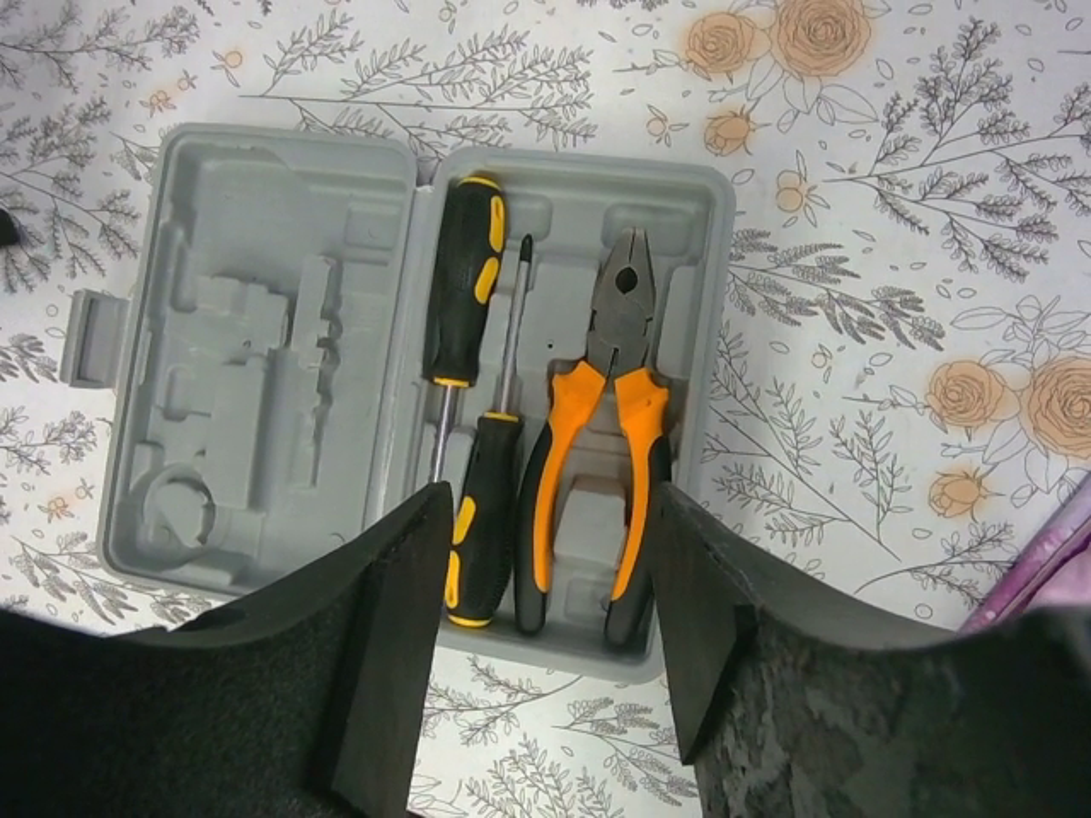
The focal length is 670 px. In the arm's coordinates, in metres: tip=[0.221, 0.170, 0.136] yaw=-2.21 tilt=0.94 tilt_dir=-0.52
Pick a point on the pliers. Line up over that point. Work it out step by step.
Pliers: pixel (623, 302)
Where the gripper would land: (598, 479)
Error right in the image: about 0.010 m
Error up in the image: about 0.069 m
Image right, in the arm's axes = (cos(yaw), sin(yaw)) = (cos(-2.21), sin(-2.21)) = (-0.597, -0.803)
Image up, in the arm's axes = (-sin(yaw), cos(yaw)) = (0.803, -0.597)
Move = error right * image right + error up * image up = 0.010 * (-0.597, -0.803) + 0.069 * (0.803, -0.597) = (0.049, -0.049) m
Target = tip + move = (0.221, 0.170) + (0.049, -0.049) = (0.270, 0.121) m
Distance to move = sqrt(0.049^2 + (-0.049)^2) = 0.069 m
Lined up before moving (within 0.02 m)? 0.069 >= 0.02, so no
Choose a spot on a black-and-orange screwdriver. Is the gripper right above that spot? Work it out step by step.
Black-and-orange screwdriver: pixel (474, 213)
Where the gripper would land: (598, 479)
Error right in the image: about -0.048 m
Error up in the image: about 0.105 m
Image right, in the arm's axes = (cos(yaw), sin(yaw)) = (cos(-2.21), sin(-2.21)) = (-0.597, -0.803)
Image up, in the arm's axes = (-sin(yaw), cos(yaw)) = (0.803, -0.597)
Move = error right * image right + error up * image up = -0.048 * (-0.597, -0.803) + 0.105 * (0.803, -0.597) = (0.113, -0.024) m
Target = tip + move = (0.221, 0.170) + (0.113, -0.024) = (0.334, 0.146) m
Distance to move = sqrt(0.113^2 + (-0.024)^2) = 0.116 m
Lined up (within 0.02 m)? 0.116 >= 0.02, so no
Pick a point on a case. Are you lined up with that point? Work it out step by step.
Case: pixel (259, 358)
Where the gripper would land: (598, 479)
Error right in the image: about -0.146 m
Error up in the image: about 0.050 m
Image right, in the arm's axes = (cos(yaw), sin(yaw)) = (cos(-2.21), sin(-2.21)) = (-0.597, -0.803)
Image up, in the arm's axes = (-sin(yaw), cos(yaw)) = (0.803, -0.597)
Move = error right * image right + error up * image up = -0.146 * (-0.597, -0.803) + 0.050 * (0.803, -0.597) = (0.127, 0.087) m
Target = tip + move = (0.221, 0.170) + (0.127, 0.087) = (0.348, 0.257) m
Distance to move = sqrt(0.127^2 + 0.087^2) = 0.154 m
Lined up (within 0.02 m)? 0.154 >= 0.02, so no
